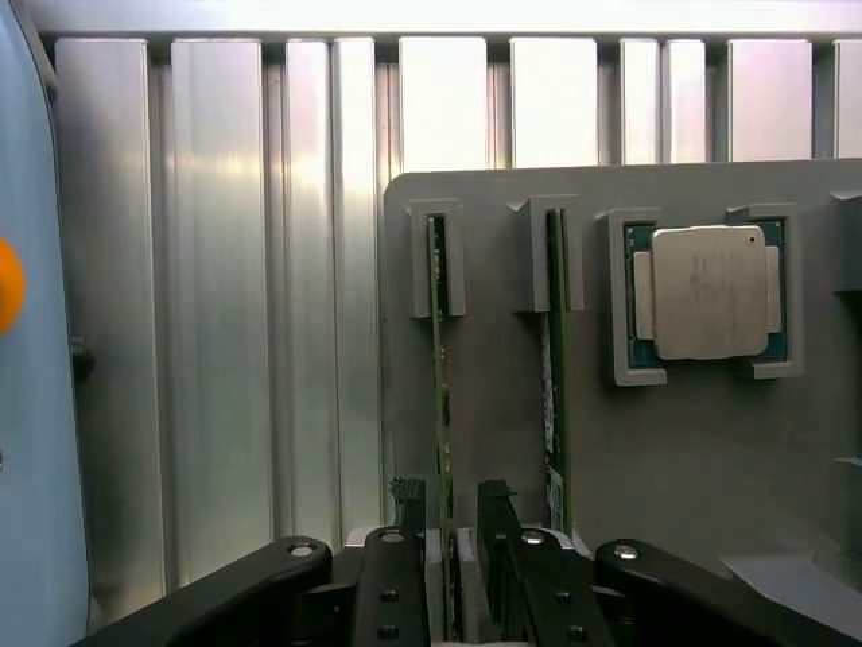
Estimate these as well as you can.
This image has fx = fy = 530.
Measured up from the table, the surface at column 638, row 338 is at 2 cm.
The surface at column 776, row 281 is 2 cm above the table.
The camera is 19 cm above the table.
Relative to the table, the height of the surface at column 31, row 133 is 3 cm.
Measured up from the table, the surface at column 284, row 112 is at 0 cm.
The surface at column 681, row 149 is 0 cm above the table.
